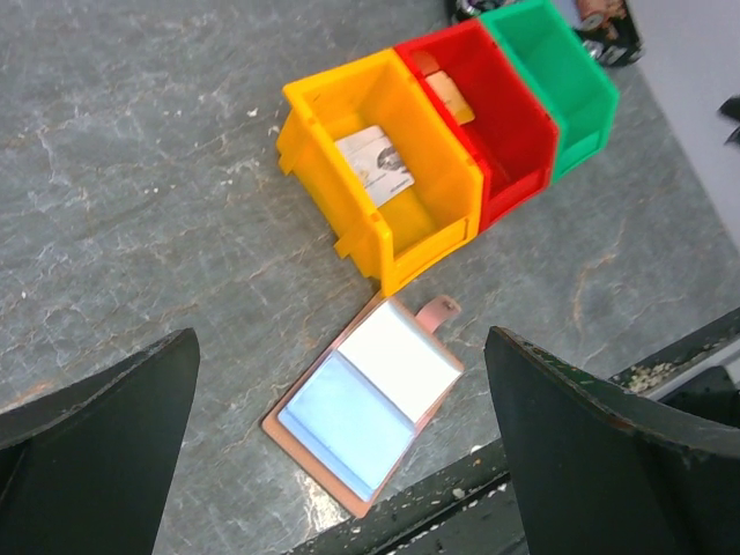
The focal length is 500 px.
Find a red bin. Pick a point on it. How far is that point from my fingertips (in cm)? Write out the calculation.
Where the fingertips would meet: at (341, 341), depth ≈ 14.9 cm
Red bin: at (508, 139), depth ≈ 52.3 cm
Forward = object depth - fingertip depth = 52.3 - 14.9 = 37.4 cm
Right of the fingertips ≈ 16.9 cm
Down from the fingertips ≈ -16.5 cm
Straight-line distance = sqrt(forward^2 + right^2 + down^2) = sqrt(37.4^2 + 16.9^2 + (-16.5)^2) = 44.2 cm
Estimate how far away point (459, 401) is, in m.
0.44
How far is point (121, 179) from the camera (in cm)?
39.0
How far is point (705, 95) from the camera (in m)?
0.68
